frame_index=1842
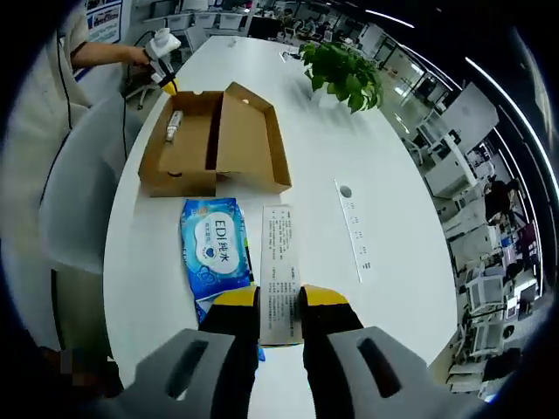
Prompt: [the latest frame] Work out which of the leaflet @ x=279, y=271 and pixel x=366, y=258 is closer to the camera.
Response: the leaflet @ x=279, y=271

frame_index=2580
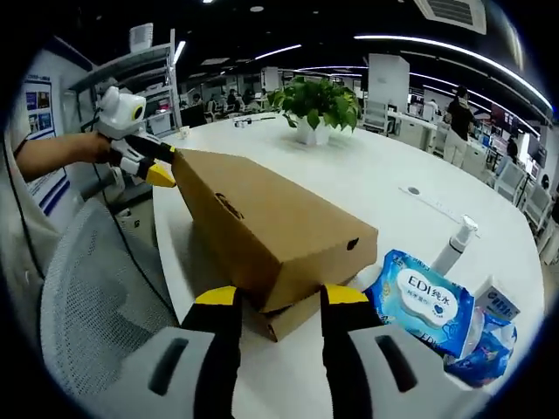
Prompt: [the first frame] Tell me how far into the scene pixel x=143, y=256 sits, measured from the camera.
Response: about 272 mm

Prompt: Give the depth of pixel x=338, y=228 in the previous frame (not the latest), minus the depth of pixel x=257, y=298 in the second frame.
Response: 338 mm

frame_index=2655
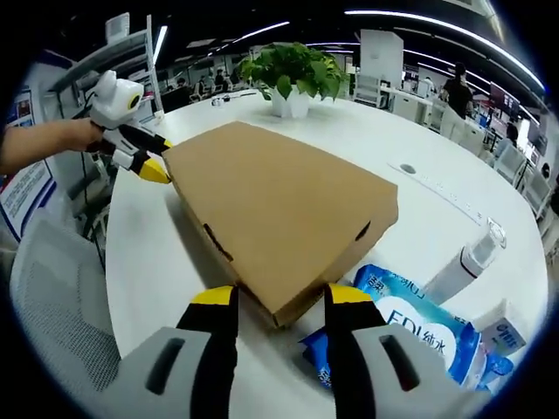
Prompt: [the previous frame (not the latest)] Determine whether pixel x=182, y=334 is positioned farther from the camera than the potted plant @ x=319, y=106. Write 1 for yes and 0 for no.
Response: 0

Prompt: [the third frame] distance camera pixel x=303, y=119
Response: about 592 mm

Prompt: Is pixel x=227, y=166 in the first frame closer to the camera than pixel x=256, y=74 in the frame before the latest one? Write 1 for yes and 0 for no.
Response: 1

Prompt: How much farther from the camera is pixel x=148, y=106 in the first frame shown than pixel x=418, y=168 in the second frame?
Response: 866 mm

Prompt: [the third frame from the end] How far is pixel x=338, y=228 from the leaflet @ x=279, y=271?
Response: about 340 mm

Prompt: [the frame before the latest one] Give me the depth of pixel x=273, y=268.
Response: about 82 mm

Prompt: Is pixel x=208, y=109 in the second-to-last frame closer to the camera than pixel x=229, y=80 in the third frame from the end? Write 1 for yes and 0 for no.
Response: 0

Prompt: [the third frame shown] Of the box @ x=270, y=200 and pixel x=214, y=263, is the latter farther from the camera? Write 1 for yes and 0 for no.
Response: 1

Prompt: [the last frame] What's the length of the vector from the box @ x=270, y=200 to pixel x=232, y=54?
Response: about 6930 mm

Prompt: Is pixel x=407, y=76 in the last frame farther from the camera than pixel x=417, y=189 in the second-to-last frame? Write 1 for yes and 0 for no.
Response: 1

